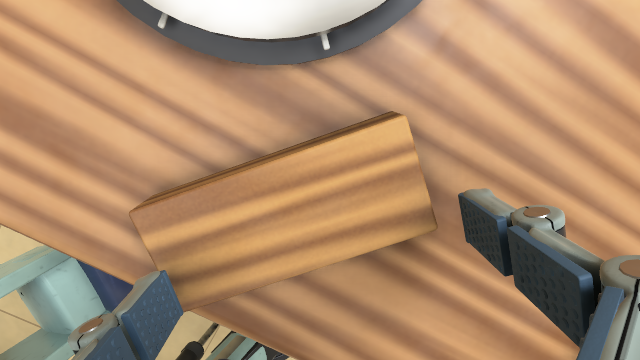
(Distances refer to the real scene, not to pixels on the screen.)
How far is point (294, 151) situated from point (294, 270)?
0.060 metres

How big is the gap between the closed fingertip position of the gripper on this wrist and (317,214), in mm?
19

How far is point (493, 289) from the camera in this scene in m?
0.218

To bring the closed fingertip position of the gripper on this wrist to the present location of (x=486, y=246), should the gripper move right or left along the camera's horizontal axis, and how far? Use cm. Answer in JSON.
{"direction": "right", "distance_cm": 6.9}

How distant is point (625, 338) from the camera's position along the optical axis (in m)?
0.072

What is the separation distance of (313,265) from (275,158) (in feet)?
0.187

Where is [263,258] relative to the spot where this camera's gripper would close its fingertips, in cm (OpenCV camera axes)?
(-2.6, 0.4, 1.1)

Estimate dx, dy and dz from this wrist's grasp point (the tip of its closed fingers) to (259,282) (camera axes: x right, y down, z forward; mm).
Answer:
(-29, 17, 14)

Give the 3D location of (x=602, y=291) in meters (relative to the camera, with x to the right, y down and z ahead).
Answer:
(0.072, 0.028, 0.092)

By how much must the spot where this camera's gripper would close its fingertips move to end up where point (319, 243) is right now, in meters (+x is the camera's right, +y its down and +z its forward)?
(0.002, -0.004, 0.009)

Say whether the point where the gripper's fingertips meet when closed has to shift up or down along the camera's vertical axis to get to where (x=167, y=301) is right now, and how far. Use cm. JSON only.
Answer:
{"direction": "down", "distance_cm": 2.0}

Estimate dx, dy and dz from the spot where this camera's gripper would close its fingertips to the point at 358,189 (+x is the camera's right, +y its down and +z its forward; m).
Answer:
(0.020, -0.031, 0.003)

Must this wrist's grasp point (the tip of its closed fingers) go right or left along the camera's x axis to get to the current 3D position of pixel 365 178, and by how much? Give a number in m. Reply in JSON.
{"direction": "right", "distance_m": 0.024}

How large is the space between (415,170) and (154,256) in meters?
0.134

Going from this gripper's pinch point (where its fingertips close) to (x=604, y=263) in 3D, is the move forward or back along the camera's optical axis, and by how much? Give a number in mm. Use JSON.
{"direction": "back", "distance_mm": 77}

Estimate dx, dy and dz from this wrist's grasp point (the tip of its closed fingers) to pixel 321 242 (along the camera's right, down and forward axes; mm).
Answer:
(3, -4, 9)

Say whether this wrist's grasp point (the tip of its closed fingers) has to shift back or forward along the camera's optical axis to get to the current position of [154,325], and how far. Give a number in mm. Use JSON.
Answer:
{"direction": "back", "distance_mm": 19}

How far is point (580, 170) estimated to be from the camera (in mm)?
200

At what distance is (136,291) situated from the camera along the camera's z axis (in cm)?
15.2

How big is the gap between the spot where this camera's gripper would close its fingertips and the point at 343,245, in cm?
1.7
